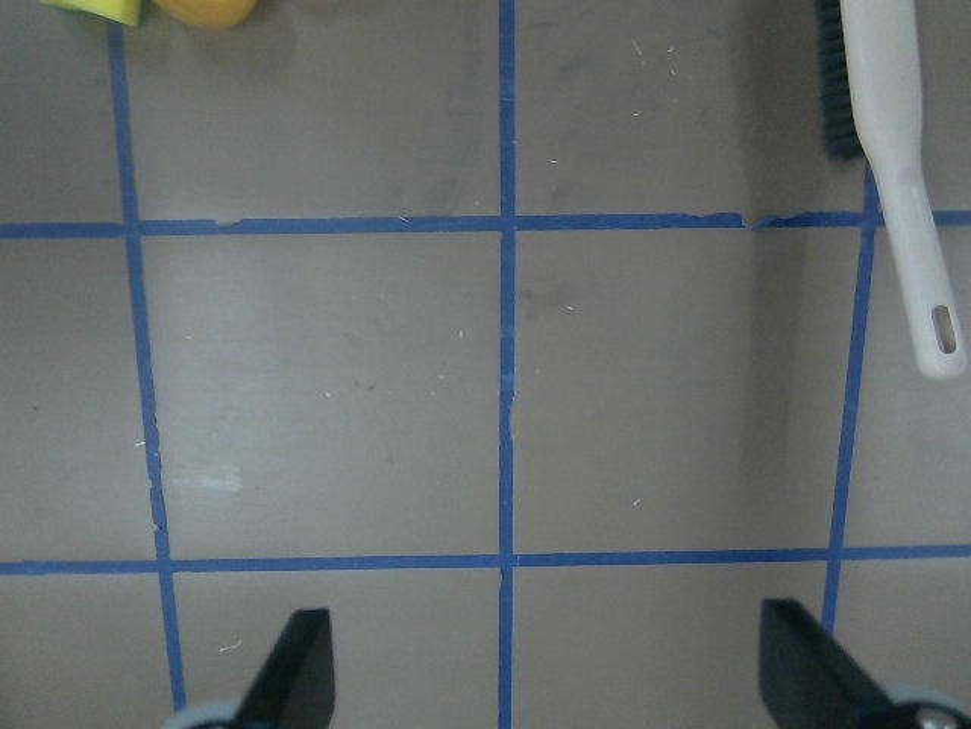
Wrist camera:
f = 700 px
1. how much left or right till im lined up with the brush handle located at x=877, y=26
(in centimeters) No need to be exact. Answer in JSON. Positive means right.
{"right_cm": 20}
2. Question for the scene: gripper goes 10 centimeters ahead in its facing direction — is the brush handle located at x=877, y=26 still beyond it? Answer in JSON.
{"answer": true}
